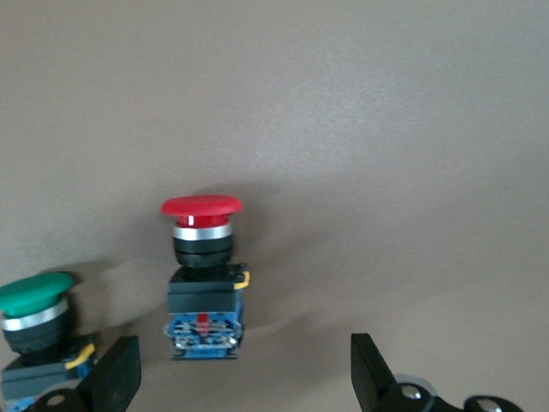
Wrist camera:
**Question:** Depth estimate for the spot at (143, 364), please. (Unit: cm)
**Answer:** 20

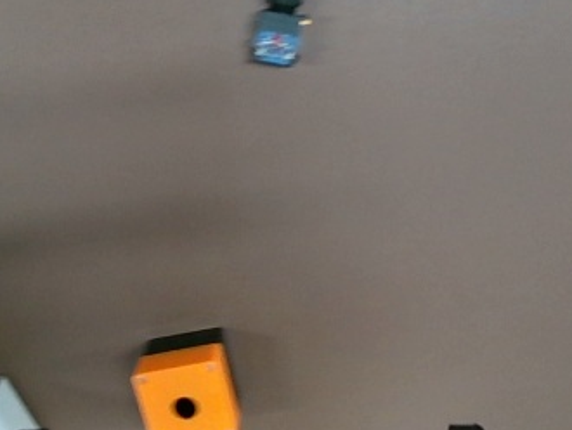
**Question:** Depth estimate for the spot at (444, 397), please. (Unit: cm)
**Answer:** 64

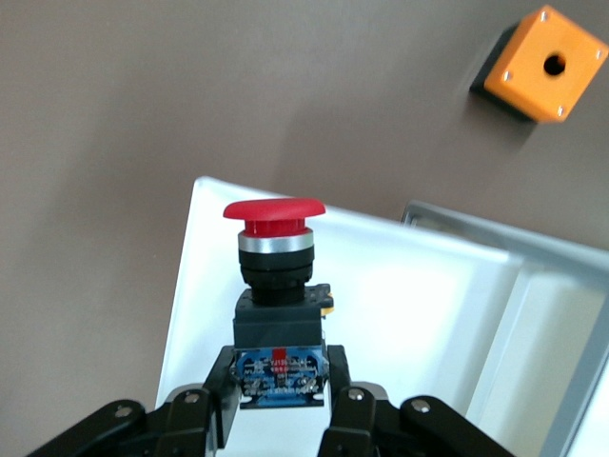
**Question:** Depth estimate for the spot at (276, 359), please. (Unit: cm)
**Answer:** 14

